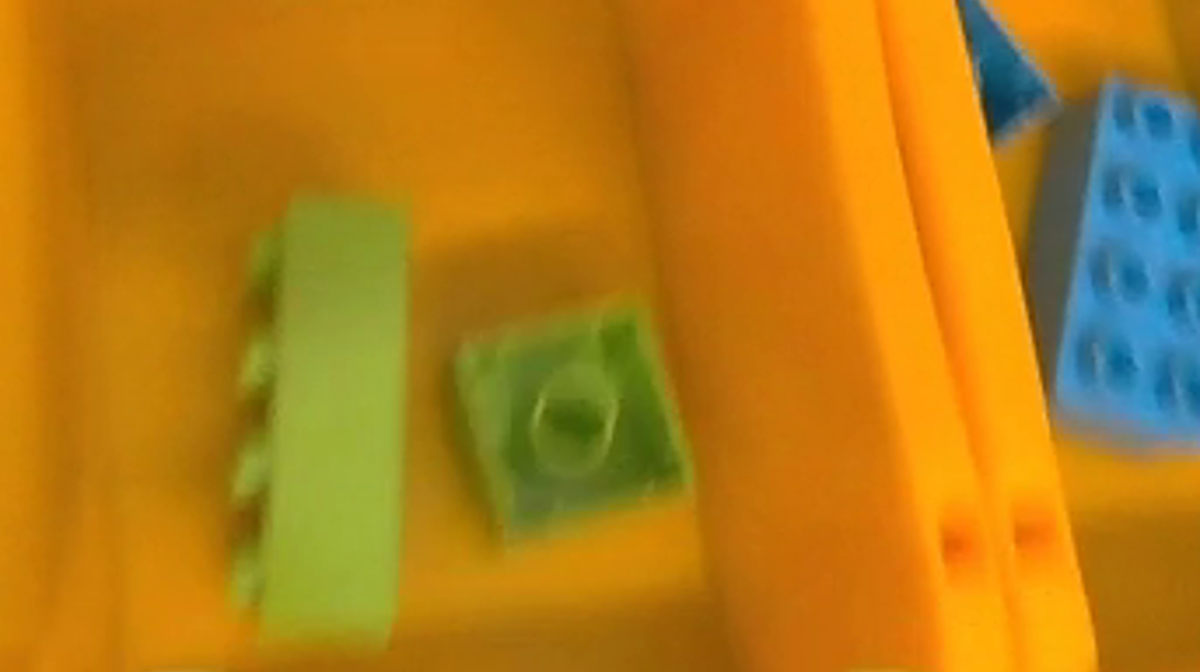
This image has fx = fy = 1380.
Length of the long green lego?
[A] 330 millimeters
[B] 191 millimeters
[C] 110 millimeters
[D] 64 millimeters
[D]
how wide the long green lego is?
[A] 21 millimeters
[B] 33 millimeters
[A]
